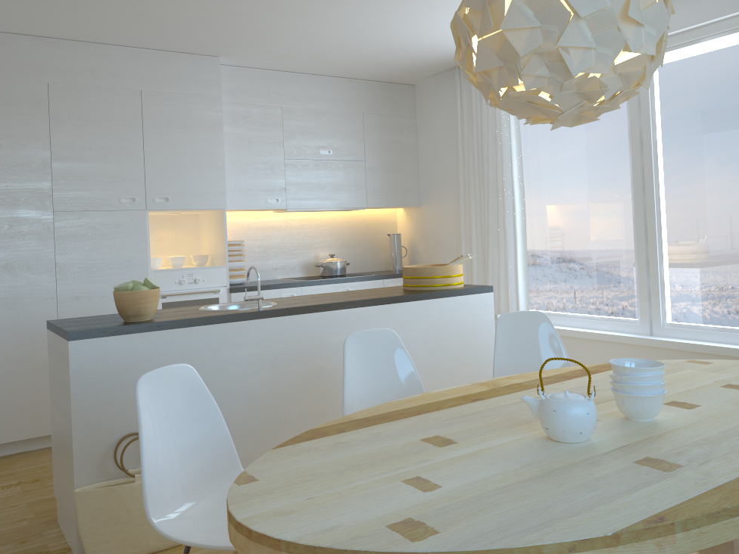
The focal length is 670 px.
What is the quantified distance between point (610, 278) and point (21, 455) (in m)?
4.08

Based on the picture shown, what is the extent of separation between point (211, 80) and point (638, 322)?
3.51m

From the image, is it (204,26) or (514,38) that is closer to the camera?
(514,38)

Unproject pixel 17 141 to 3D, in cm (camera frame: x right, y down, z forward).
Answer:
(-226, -87, 425)

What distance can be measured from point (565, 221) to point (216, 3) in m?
2.89

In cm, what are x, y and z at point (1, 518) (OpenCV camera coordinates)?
(-179, 117, 334)

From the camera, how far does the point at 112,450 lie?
2907mm

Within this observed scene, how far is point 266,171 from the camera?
5.42m

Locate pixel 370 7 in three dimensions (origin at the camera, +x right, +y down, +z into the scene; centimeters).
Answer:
(1, -167, 405)

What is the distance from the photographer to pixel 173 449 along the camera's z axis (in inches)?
83.2

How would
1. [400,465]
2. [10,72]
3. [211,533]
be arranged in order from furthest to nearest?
[10,72], [211,533], [400,465]

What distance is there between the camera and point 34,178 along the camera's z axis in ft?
14.1

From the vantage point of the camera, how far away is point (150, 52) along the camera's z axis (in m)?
4.68

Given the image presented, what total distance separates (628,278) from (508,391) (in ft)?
8.62

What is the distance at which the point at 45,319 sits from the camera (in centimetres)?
438

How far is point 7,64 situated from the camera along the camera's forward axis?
420 cm

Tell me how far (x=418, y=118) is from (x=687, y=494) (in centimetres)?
520

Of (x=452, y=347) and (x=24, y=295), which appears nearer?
(x=452, y=347)

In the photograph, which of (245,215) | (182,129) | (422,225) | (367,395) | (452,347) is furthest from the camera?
(422,225)

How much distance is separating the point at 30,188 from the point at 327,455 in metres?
3.45

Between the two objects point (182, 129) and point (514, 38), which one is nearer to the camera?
point (514, 38)

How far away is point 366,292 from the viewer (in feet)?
13.3

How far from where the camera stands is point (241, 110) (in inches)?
208
